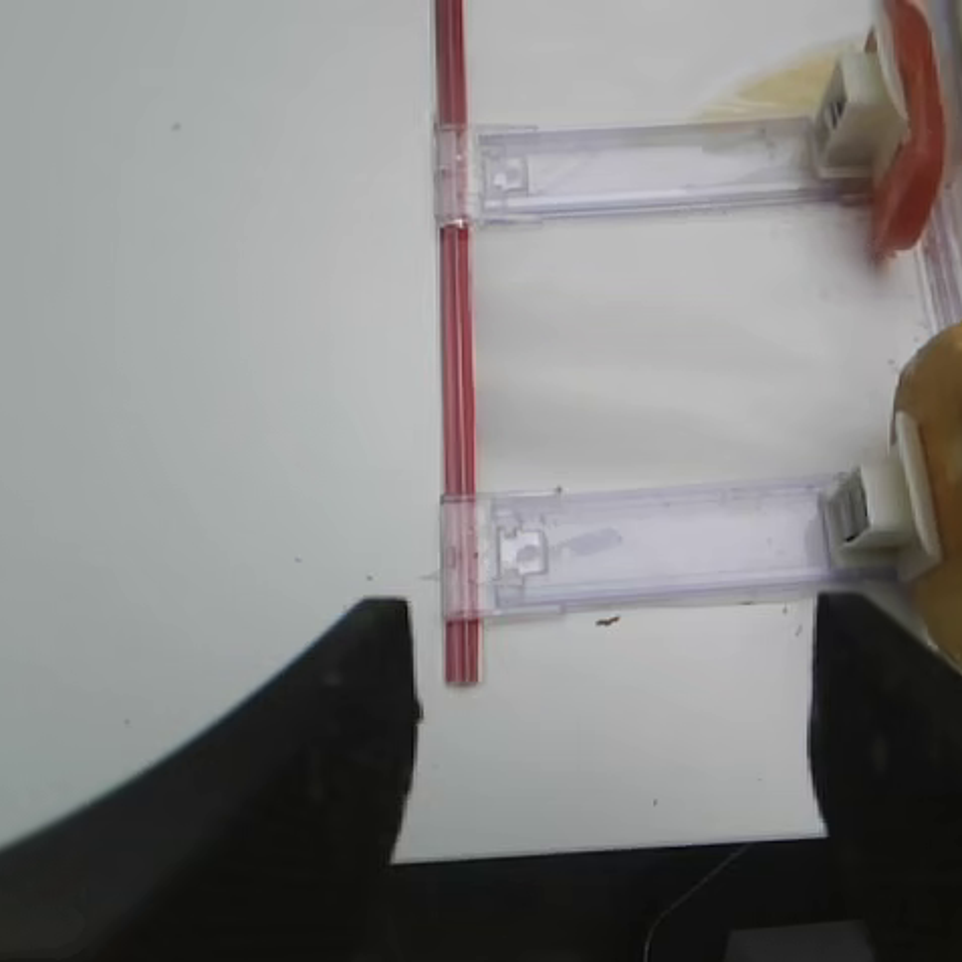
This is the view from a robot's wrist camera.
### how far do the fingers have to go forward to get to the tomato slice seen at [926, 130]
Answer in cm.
20.6 cm.

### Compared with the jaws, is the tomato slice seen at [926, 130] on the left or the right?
Right.

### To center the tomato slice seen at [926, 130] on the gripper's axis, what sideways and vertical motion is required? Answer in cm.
Right by 9.6 cm, up by 4.7 cm.

